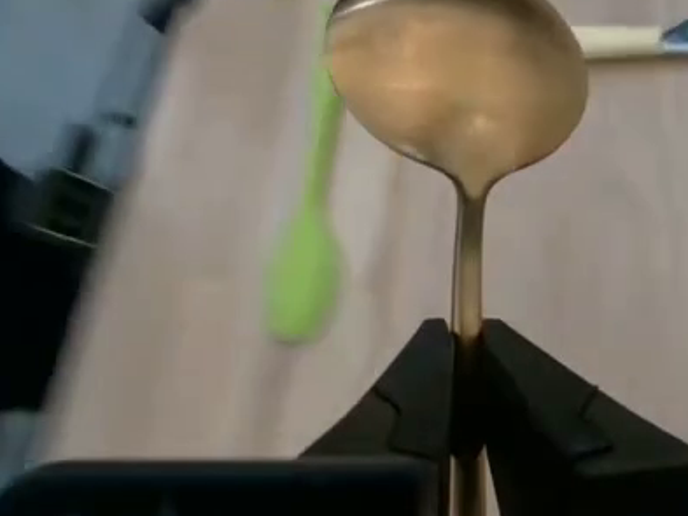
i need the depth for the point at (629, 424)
~6.2 centimeters
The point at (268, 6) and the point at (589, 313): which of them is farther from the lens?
the point at (268, 6)
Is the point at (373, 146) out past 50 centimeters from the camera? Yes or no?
no
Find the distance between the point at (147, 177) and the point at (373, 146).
~19.7 centimeters
